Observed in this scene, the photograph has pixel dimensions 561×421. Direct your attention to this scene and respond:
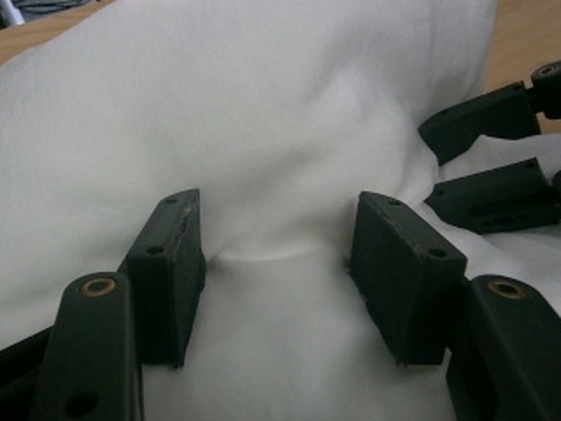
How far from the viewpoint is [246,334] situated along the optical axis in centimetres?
9.9

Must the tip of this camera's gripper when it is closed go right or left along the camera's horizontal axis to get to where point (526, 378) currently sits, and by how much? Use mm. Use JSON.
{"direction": "right", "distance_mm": 33}

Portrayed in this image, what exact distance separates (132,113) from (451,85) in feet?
0.42

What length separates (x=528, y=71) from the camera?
0.802 feet

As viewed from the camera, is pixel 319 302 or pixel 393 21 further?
pixel 393 21

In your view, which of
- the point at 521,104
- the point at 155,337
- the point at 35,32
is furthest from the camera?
the point at 35,32

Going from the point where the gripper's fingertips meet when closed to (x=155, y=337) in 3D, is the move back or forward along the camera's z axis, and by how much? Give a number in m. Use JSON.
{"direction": "back", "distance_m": 0.034}

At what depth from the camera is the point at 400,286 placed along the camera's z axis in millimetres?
82

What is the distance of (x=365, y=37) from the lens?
13.8 centimetres

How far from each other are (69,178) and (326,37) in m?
0.10

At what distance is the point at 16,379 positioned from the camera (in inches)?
2.38

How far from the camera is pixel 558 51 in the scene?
25.8cm

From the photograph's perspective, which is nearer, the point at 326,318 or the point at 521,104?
the point at 326,318

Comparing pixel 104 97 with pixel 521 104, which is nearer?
pixel 104 97

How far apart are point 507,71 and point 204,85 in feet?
0.68

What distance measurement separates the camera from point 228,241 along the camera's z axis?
12.1cm

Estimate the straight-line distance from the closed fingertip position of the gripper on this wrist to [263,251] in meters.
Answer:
0.01

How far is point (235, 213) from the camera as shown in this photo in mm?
120

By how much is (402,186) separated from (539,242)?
1.64 inches

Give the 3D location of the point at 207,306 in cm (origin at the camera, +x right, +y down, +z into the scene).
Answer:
(-2.1, 2.7, 10.6)

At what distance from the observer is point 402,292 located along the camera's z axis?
81 millimetres

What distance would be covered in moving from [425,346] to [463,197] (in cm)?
6.6

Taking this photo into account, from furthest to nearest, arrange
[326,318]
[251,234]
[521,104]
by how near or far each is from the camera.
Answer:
1. [521,104]
2. [251,234]
3. [326,318]

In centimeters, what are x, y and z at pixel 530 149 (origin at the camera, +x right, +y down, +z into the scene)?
(8.6, -2.1, 14.0)

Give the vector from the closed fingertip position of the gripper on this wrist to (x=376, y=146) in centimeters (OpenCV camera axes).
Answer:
(3.1, -2.7, 1.3)

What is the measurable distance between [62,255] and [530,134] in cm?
17.0

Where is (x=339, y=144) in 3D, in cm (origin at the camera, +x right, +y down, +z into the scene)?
(1.8, -2.1, 12.4)
